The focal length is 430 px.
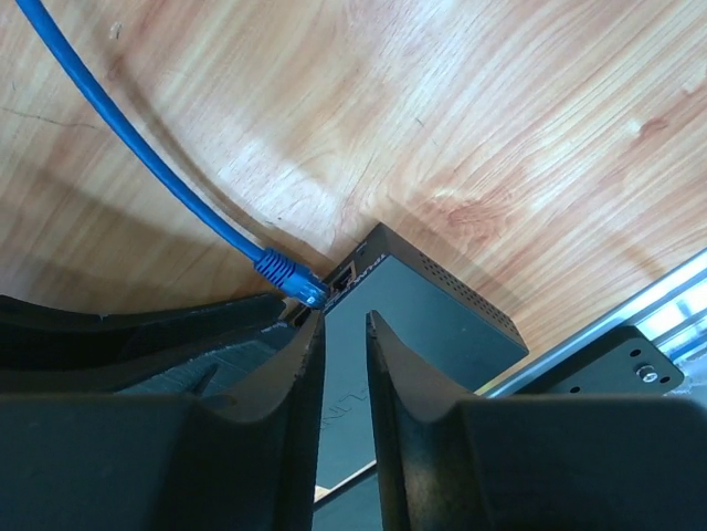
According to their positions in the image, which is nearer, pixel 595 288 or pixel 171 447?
pixel 171 447

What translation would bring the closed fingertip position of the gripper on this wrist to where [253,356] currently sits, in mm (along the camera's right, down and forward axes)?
(-39, 19, 30)

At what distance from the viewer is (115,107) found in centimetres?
14.3

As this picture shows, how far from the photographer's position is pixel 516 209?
193 millimetres

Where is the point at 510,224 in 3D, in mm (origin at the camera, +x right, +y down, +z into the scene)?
(75, -18, 197)

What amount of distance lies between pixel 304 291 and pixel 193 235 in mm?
54

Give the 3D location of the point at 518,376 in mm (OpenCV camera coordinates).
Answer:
(106, 70, 265)

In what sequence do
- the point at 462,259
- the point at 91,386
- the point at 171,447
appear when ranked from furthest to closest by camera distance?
the point at 462,259, the point at 91,386, the point at 171,447

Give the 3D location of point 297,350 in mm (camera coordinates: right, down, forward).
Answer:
(-13, 21, 105)

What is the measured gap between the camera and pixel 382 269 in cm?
17.5

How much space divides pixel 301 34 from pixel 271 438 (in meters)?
0.137

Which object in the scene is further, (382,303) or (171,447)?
(382,303)

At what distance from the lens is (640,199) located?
7.67 inches

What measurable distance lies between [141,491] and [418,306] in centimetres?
16.5

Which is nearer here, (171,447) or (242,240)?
(171,447)

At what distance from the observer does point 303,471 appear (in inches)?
3.11

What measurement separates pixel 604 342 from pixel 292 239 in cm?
19.2

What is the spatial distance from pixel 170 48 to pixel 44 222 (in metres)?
0.094

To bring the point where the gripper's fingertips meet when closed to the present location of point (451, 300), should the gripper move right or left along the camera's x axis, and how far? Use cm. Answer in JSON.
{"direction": "right", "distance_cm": 4.6}

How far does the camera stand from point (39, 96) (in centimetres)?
14.9

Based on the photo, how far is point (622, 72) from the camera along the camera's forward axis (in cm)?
16.0

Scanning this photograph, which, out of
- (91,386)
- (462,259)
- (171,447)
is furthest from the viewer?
(462,259)

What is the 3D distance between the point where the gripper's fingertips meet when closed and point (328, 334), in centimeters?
4.7

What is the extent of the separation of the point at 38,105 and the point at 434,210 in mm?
157

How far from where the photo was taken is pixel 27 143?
0.518 ft

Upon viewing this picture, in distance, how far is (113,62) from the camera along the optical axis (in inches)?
5.69

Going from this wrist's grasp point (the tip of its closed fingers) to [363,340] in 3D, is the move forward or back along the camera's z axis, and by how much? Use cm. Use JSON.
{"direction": "forward", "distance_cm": 4.9}
